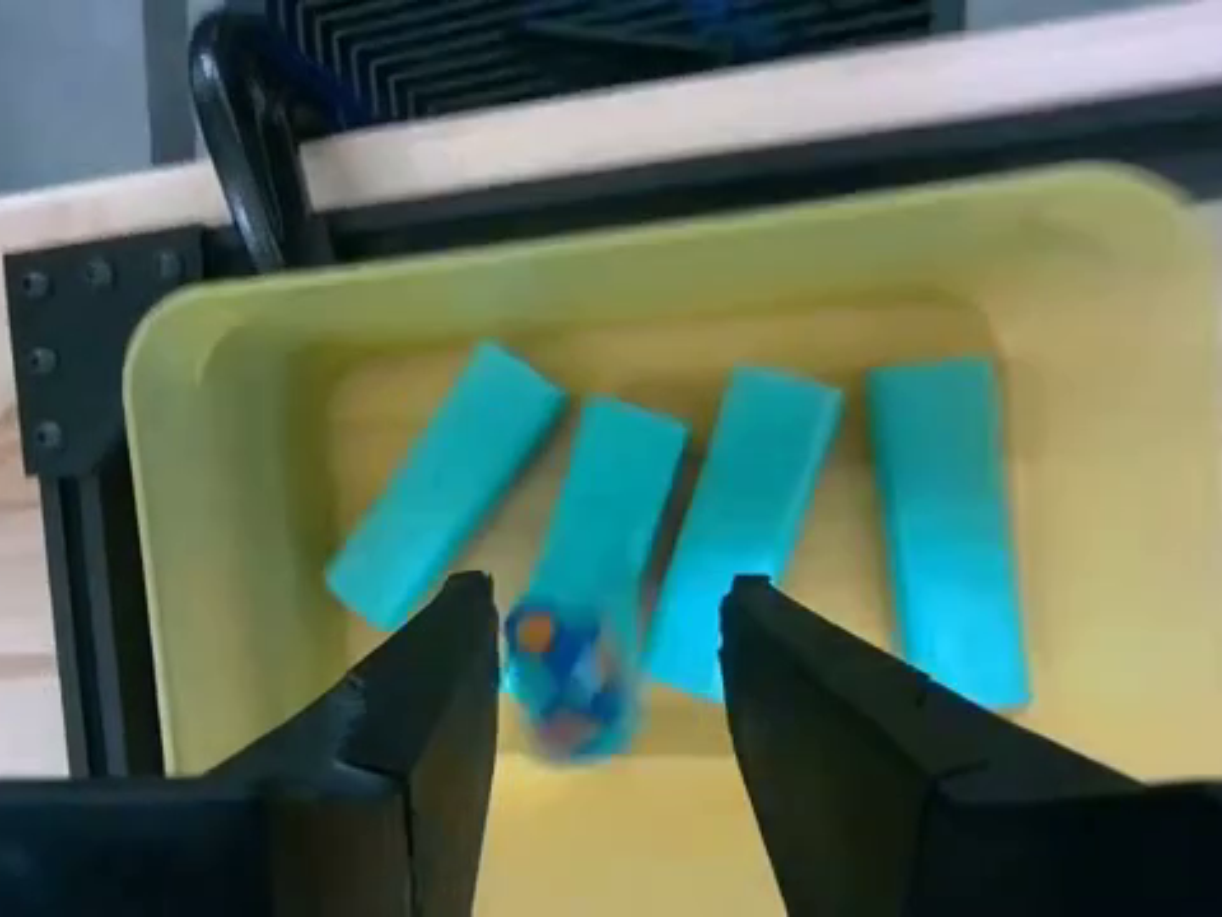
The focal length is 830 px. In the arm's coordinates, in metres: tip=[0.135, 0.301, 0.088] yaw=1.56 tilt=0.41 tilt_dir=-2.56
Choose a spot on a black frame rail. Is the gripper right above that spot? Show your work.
Black frame rail: at (72, 510)
Going straight down, the gripper lands at: (668, 544)
Error right in the image: about -0.159 m
Error up in the image: about 0.006 m
Image right, in the arm's axes = (cos(yaw), sin(yaw)) = (cos(1.56), sin(1.56)) = (0.011, 1.000)
Image up, in the arm's axes = (-sin(yaw), cos(yaw)) = (-1.000, 0.011)
Move = error right * image right + error up * image up = -0.159 * (0.011, 1.000) + 0.006 * (-1.000, 0.011) = (-0.008, -0.159) m
Target = tip + move = (0.135, 0.301) + (-0.008, -0.159) = (0.127, 0.142) m
Distance to move = sqrt((-0.008)^2 + (-0.159)^2) = 0.159 m
Lined up (within 0.02 m)? 0.159 >= 0.02, so no
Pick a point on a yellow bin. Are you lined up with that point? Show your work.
Yellow bin: at (225, 485)
Going straight down, the gripper lands at: (668, 544)
Error right in the image: about -0.095 m
Error up in the image: about 0.014 m
Image right, in the arm's axes = (cos(yaw), sin(yaw)) = (cos(1.56), sin(1.56)) = (0.011, 1.000)
Image up, in the arm's axes = (-sin(yaw), cos(yaw)) = (-1.000, 0.011)
Move = error right * image right + error up * image up = -0.095 * (0.011, 1.000) + 0.014 * (-1.000, 0.011) = (-0.015, -0.095) m
Target = tip + move = (0.135, 0.301) + (-0.015, -0.095) = (0.120, 0.206) m
Distance to move = sqrt((-0.015)^2 + (-0.095)^2) = 0.096 m
Lined up (within 0.02 m)? 0.096 >= 0.02, so no
